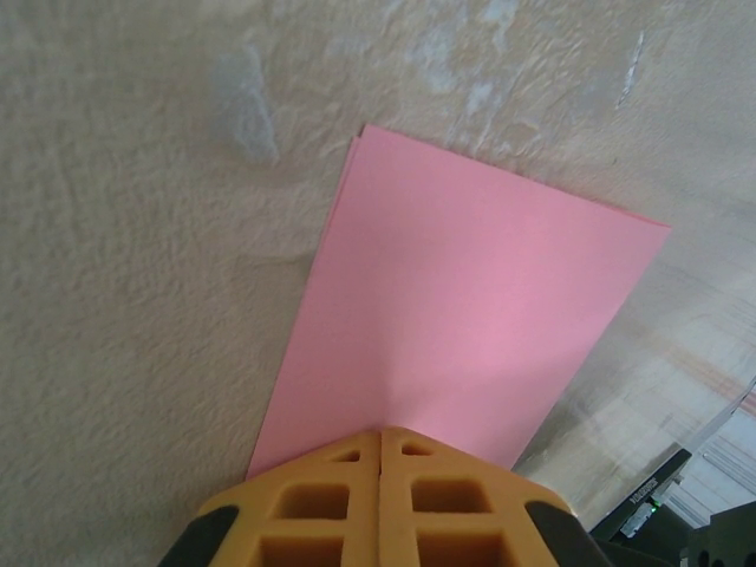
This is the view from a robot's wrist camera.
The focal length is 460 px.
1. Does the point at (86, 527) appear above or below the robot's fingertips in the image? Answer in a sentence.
The point at (86, 527) appears below the robot's fingertips in the image.
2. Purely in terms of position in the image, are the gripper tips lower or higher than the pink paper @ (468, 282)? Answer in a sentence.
In the image, the gripper tips appear lower than the pink paper @ (468, 282).
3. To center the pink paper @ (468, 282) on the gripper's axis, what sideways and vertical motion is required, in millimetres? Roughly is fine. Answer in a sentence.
The move is 16 mm to the right and 35 mm up.
